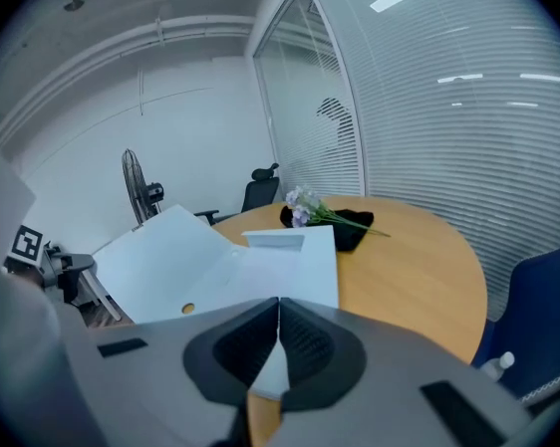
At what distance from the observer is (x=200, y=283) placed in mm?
297

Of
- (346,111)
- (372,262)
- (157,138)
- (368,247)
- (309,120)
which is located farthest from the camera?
(157,138)

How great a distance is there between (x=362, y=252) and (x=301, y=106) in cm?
115.8

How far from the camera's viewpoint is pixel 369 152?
664 mm

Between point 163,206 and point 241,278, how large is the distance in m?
1.726

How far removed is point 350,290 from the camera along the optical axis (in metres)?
0.229

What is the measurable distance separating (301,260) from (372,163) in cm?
72.3

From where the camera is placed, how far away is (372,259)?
284 mm

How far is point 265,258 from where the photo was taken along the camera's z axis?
35.3cm

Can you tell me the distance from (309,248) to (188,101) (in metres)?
2.077

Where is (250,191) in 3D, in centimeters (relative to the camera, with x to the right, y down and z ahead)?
(-31.3, -33.9, 155.8)

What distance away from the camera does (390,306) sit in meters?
0.177

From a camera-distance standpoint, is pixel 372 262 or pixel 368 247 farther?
pixel 368 247

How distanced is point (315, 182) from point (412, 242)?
938mm

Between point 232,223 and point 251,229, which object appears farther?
point 232,223

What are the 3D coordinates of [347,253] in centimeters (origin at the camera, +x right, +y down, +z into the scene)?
(15.5, 6.9, 32.5)

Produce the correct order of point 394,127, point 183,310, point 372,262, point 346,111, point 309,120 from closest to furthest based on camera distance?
1. point 183,310
2. point 372,262
3. point 394,127
4. point 346,111
5. point 309,120

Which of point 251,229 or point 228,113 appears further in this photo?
point 228,113

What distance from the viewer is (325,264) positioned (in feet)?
0.719

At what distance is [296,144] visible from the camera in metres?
1.208

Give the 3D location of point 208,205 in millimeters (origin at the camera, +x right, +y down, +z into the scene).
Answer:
(-822, -207, 1630)

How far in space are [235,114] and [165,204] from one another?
51.11 inches

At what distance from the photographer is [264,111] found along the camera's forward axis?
1.485 meters
